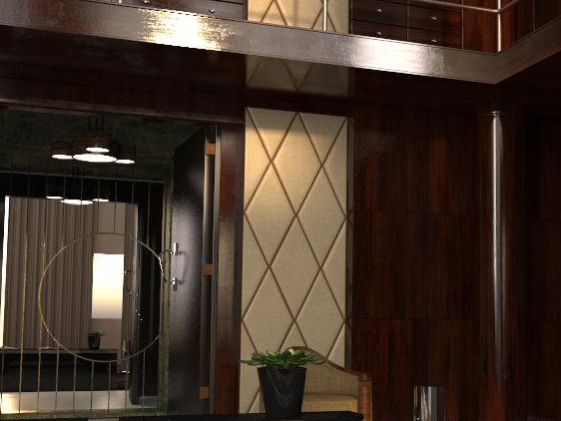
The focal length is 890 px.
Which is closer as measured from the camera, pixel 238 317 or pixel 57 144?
pixel 238 317

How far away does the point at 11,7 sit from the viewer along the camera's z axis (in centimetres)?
397

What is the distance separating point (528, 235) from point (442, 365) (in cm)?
97

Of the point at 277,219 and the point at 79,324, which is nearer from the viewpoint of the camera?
the point at 277,219

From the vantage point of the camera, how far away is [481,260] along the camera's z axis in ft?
15.8

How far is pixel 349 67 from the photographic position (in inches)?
172

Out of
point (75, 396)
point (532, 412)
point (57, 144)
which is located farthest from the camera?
point (75, 396)

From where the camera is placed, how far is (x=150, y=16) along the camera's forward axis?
4.12 meters

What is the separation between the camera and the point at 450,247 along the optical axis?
16.7ft

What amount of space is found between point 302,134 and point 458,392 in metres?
1.73

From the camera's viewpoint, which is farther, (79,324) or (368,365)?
(79,324)

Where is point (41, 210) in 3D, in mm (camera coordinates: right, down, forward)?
(-1688, 1, 6487)

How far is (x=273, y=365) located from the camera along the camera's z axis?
105 inches

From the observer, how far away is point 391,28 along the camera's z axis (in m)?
5.34

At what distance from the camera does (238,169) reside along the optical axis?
16.6 feet

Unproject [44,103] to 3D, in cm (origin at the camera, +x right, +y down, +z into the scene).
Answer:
(-122, -56, 479)

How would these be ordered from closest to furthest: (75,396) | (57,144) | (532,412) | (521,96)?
1. (521,96)
2. (532,412)
3. (57,144)
4. (75,396)

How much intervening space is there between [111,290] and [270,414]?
4076 mm

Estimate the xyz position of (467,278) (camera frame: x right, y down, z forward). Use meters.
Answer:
(1.10, 0.40, 5.11)

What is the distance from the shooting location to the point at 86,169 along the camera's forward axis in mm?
6605

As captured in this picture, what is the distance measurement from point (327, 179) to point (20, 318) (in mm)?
2625

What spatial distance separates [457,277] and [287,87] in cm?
148

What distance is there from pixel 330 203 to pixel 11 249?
258 centimetres
